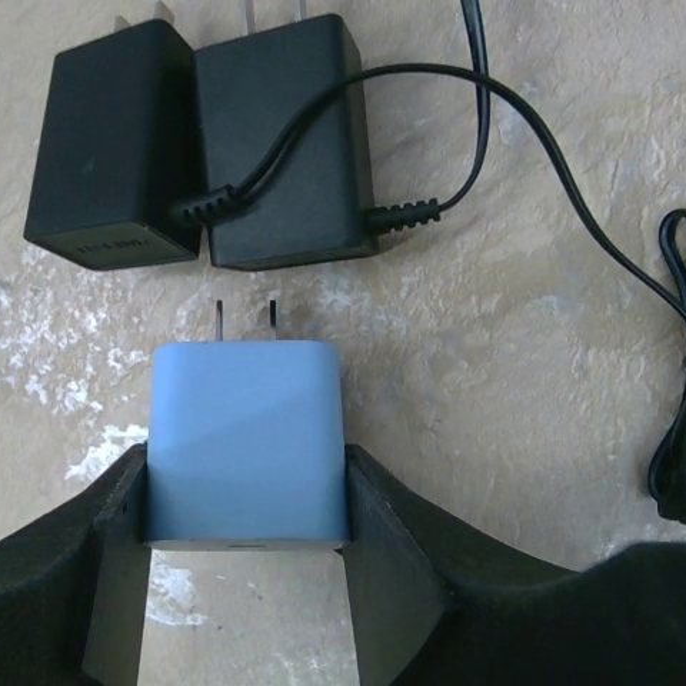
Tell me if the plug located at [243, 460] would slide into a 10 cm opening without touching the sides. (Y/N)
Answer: Y
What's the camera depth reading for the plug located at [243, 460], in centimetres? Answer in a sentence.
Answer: That's 12.5 cm.
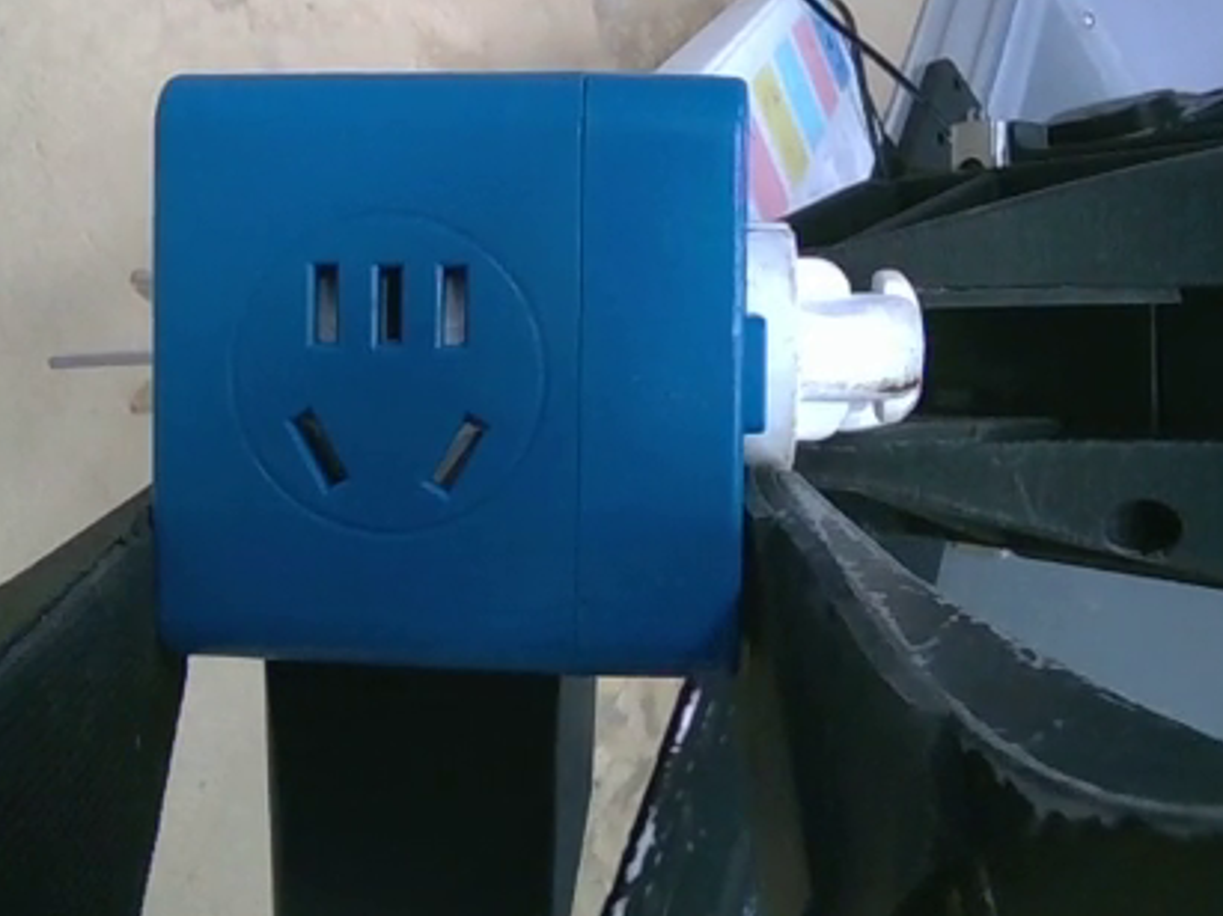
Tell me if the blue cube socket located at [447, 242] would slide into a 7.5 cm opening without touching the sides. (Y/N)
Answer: Y
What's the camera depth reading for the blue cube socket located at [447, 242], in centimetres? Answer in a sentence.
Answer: That's 12.0 cm.
